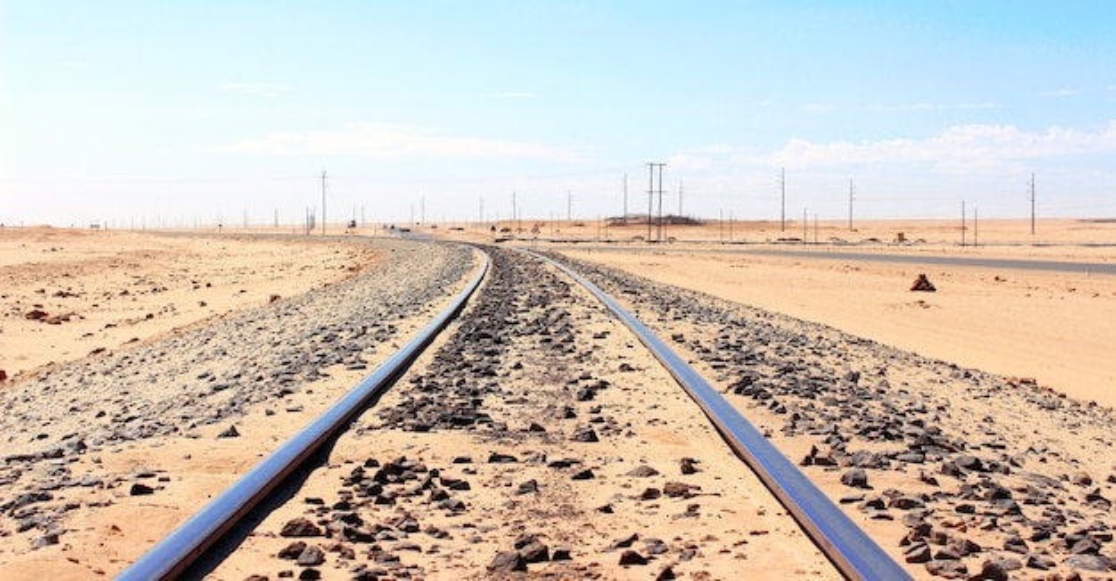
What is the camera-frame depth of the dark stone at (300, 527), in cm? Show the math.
Edge pixels: (279, 532), (321, 530)
Physical size across the line of sight: about 18.8 cm
Size in pixels = sqrt((321 - 279)^2 + (532 - 530)^2) = 42 px
Focal length: about 1160 px
Distance from the camera = focal length * physical size / size in pixels = 1160 * 18.8 / 42 = 519.2 cm
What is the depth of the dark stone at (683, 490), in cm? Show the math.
Edge pixels: (662, 489), (700, 490)
Physical size across the line of sight: about 19.9 cm
Size in pixels = sqrt((700 - 662)^2 + (490 - 489)^2) = 38 px
Distance from the camera = focal length * physical size / size in pixels = 1160 * 19.9 / 38 = 607.5 cm
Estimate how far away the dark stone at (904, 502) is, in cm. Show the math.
Edge pixels: (889, 504), (923, 501)
Physical size across the line of sight: about 17.1 cm
Size in pixels = sqrt((923 - 889)^2 + (504 - 501)^2) = 34 px
Distance from the camera = focal length * physical size / size in pixels = 1160 * 17.1 / 34 = 583.4 cm
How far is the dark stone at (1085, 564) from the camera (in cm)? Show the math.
Edge pixels: (1065, 560), (1109, 565)
Physical size across the line of sight: about 18.9 cm
Size in pixels = sqrt((1109 - 1065)^2 + (565 - 560)^2) = 44 px
Distance from the camera = focal length * physical size / size in pixels = 1160 * 18.9 / 44 = 498.3 cm
